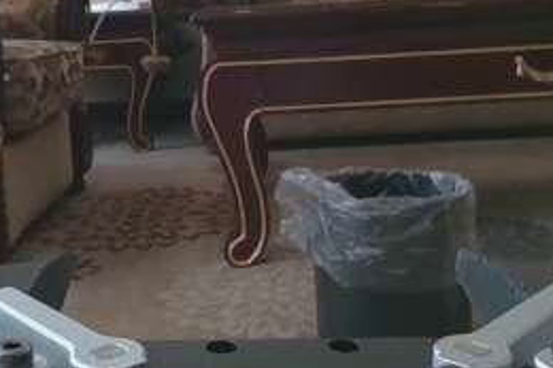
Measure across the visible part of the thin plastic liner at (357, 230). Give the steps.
True span ≈ 26.7 cm
Endpoints: (280, 229), (476, 233)
Apparent span = √((476 - 280)² + (233 - 229)²) = 196 px
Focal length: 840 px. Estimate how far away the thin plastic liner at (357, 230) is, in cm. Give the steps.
Depth = focal length · true span / apparent span = 840 · 26.7 / 196 = 114.4 cm
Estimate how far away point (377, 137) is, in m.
2.812
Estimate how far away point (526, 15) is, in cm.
156.9
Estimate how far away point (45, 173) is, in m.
1.999
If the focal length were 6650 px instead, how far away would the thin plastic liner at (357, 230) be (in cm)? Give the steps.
Depth = focal length · true span / apparent span = 6650 · 26.7 / 196 = 905.9 cm
